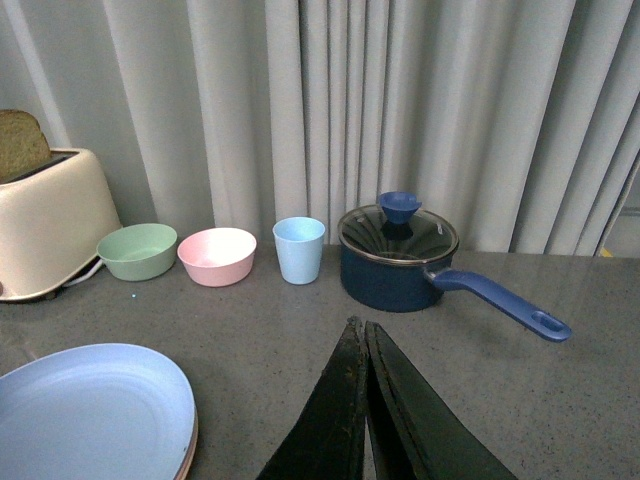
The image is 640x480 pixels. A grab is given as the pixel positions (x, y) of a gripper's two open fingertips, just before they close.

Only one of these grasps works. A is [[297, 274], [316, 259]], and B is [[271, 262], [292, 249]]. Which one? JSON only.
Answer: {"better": "B", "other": "finger_hits_object"}

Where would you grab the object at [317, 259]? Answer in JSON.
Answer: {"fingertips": [[270, 258], [329, 254]]}

